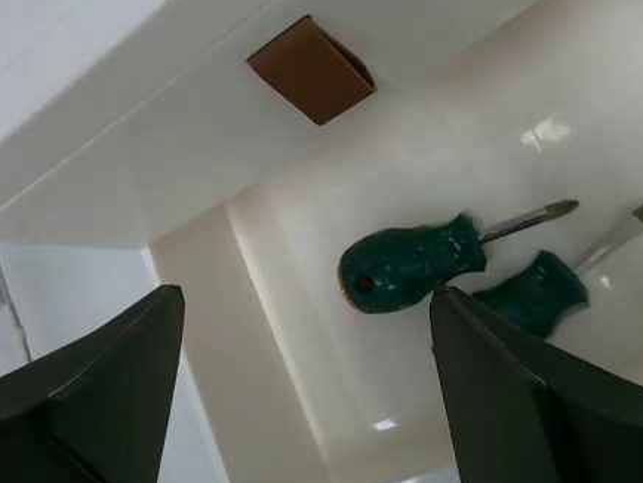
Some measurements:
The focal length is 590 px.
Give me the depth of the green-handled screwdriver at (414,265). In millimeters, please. 228 millimeters
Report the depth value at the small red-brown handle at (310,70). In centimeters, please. 15.1 centimeters
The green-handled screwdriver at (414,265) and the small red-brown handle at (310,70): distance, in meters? 0.102 meters
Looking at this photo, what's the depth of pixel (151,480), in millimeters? 121 millimeters
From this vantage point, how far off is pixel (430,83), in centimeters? 26.0 centimeters
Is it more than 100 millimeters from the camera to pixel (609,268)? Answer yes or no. yes
